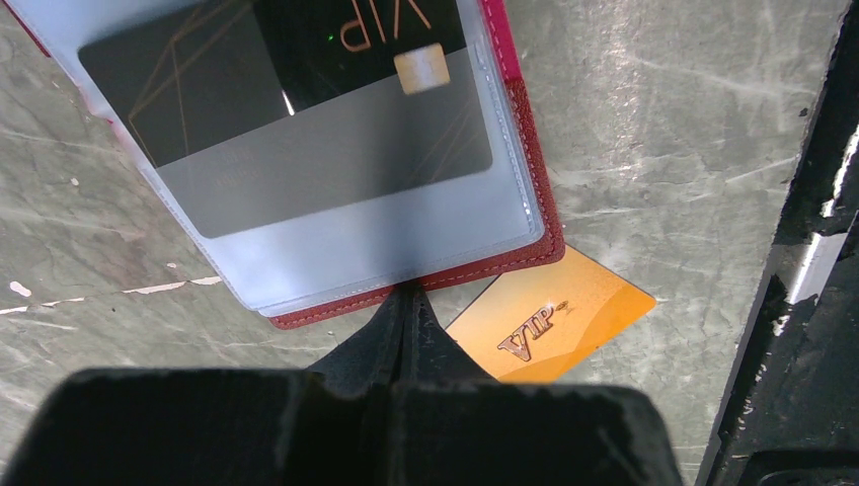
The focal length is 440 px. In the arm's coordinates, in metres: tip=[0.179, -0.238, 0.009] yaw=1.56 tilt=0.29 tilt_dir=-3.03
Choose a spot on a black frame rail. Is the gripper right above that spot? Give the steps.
Black frame rail: pixel (810, 253)
Going straight down, the gripper lands at: (411, 291)
Gap right in the picture ≈ 0.128 m
Gap up in the picture ≈ 0.019 m
Picture right, in the arm's axes = (cos(yaw), sin(yaw)) = (cos(1.56), sin(1.56)) = (0.011, 1.000)
Picture up, in the arm's axes = (-sin(yaw), cos(yaw)) = (-1.000, 0.011)
Move = gap right × picture right + gap up × picture up = 0.128 × (0.011, 1.000) + 0.019 × (-1.000, 0.011) = (-0.018, 0.128) m
Target = tip + move = (0.179, -0.238) + (-0.018, 0.128) = (0.161, -0.110) m
Length of the move = √((-0.018)² + 0.128²) = 0.129 m
Lined up (within 0.02 m)? 0.129 ≥ 0.02, so no
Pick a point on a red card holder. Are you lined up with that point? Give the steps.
Red card holder: pixel (527, 218)
Going straight down, the gripper lands at: (411, 291)
Gap right in the picture ≈ 0.033 m
Gap up in the picture ≈ 0.039 m
Picture right, in the arm's axes = (cos(yaw), sin(yaw)) = (cos(1.56), sin(1.56)) = (0.011, 1.000)
Picture up, in the arm's axes = (-sin(yaw), cos(yaw)) = (-1.000, 0.011)
Move = gap right × picture right + gap up × picture up = 0.033 × (0.011, 1.000) + 0.039 × (-1.000, 0.011) = (-0.039, 0.033) m
Target = tip + move = (0.179, -0.238) + (-0.039, 0.033) = (0.140, -0.205) m
Length of the move = √((-0.039)² + 0.033²) = 0.051 m
Lined up (within 0.02 m)? 0.051 ≥ 0.02, so no
